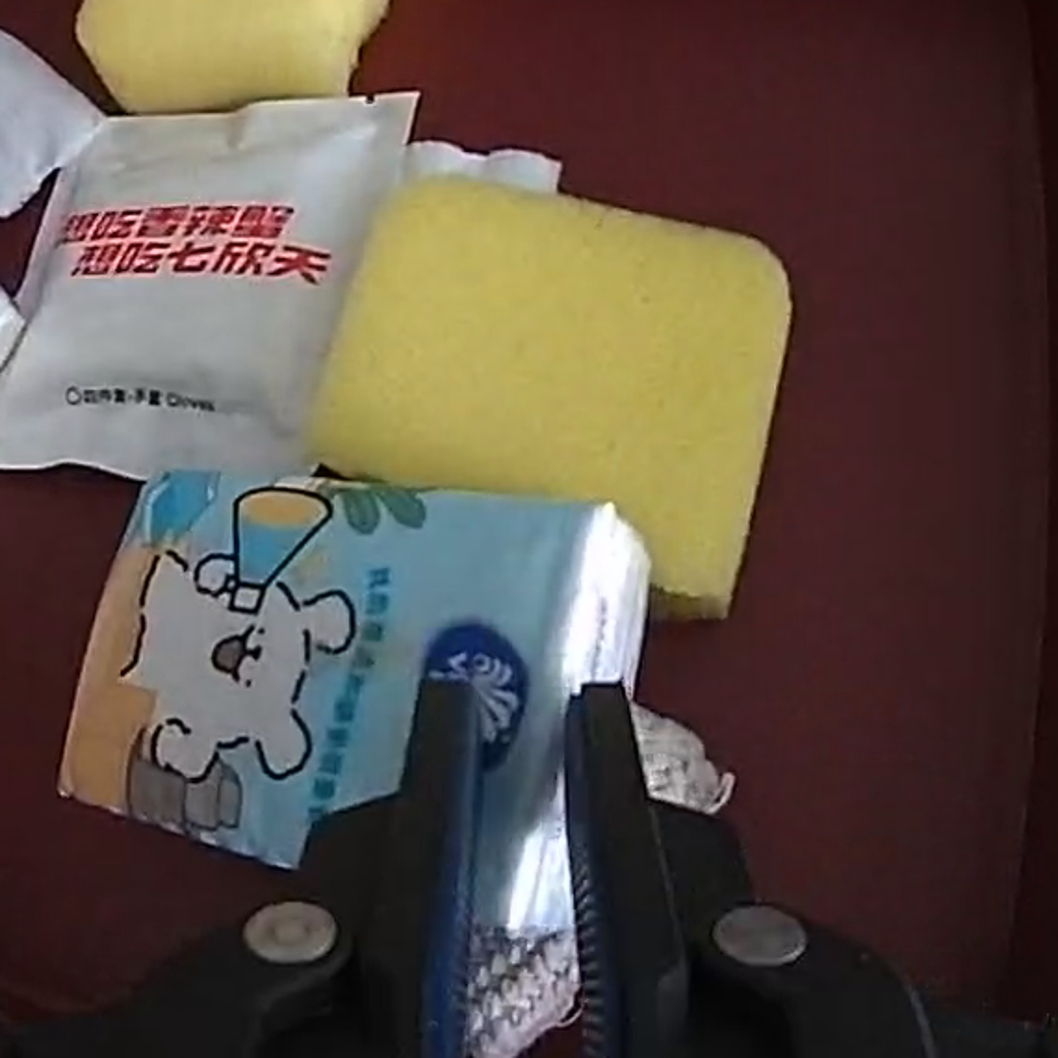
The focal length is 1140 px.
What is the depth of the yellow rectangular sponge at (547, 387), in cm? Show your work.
True size ≈ 6.4 cm
Edges: (335, 338), (766, 438)
Apparent size = sqrt((766 - 335)^2 + (438 - 338)^2) = 442 px
Depth = focal length * true size / apparent size = 1140 * 6.4 / 442 = 16.5 cm
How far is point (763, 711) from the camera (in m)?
0.166
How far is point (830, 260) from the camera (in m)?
0.194
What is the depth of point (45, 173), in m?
0.214
